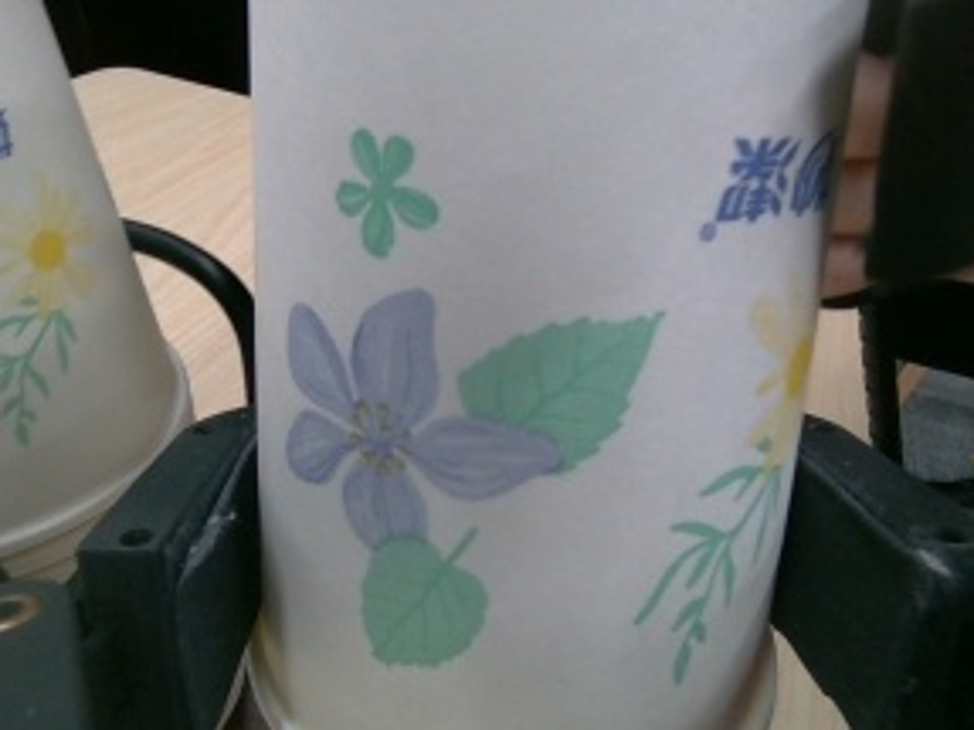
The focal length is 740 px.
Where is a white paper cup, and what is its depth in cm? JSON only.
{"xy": [548, 164], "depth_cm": 4.8}
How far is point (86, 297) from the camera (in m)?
0.110
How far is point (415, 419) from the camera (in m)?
0.056
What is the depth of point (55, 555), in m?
0.116
